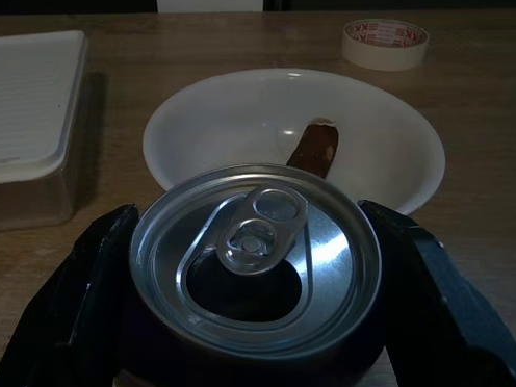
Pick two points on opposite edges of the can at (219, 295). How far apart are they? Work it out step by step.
True size ≈ 4.5 cm
Edges: (127, 295), (378, 295)
Size in pixels = 378 - 127 = 251 px
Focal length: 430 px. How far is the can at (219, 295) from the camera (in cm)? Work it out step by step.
Depth = focal length × true size / size in pixels = 430 × 4.5 / 251 = 7.7 cm
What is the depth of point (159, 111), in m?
0.276
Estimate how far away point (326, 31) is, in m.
0.542
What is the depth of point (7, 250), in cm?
25.2
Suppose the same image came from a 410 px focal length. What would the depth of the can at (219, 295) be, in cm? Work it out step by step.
Depth = focal length × true size / size in pixels = 410 × 4.5 / 251 = 7.4 cm
